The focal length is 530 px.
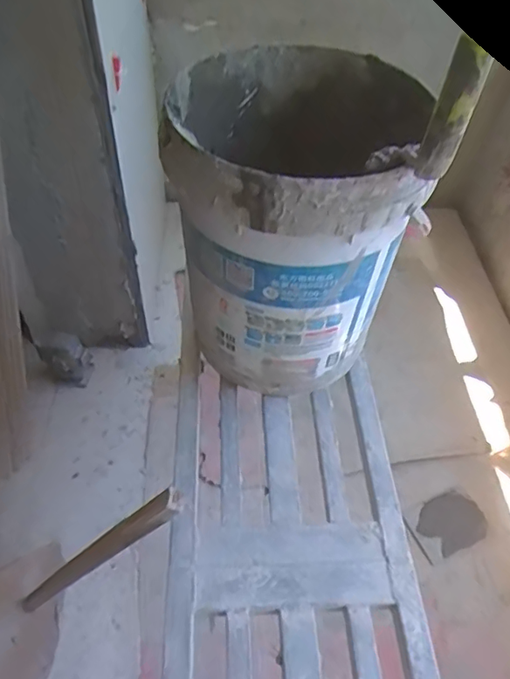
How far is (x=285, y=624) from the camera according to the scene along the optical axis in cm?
57.8

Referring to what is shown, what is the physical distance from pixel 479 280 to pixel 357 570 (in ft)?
4.787

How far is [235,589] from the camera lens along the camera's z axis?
0.592 metres

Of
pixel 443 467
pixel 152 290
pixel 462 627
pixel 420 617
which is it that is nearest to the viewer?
pixel 420 617

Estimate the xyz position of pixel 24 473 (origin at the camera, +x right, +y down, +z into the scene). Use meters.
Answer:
(-0.562, 0.326, 1.288)

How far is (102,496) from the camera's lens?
130.4 cm

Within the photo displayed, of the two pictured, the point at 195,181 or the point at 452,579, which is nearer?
the point at 195,181

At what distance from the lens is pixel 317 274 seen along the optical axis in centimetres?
57.4

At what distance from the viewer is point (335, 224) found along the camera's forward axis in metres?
0.503

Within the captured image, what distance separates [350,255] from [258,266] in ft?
0.322

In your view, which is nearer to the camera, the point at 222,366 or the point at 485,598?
the point at 222,366

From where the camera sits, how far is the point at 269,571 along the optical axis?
610 mm

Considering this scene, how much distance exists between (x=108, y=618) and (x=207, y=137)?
0.982 metres

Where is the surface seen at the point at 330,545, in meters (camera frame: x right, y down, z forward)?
(0.090, 0.246, 0.630)

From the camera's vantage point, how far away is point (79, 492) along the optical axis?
1298 mm

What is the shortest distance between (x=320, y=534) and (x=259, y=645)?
13.8 centimetres

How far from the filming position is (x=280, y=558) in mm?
620

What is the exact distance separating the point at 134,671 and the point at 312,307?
882 millimetres

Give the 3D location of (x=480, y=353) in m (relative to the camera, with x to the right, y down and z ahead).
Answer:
(0.701, 0.042, 1.644)

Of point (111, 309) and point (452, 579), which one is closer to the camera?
point (452, 579)

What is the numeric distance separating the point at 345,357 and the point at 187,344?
24.0 centimetres

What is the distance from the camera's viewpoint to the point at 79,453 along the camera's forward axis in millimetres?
1326

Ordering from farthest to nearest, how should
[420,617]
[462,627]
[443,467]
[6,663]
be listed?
1. [443,467]
2. [462,627]
3. [6,663]
4. [420,617]
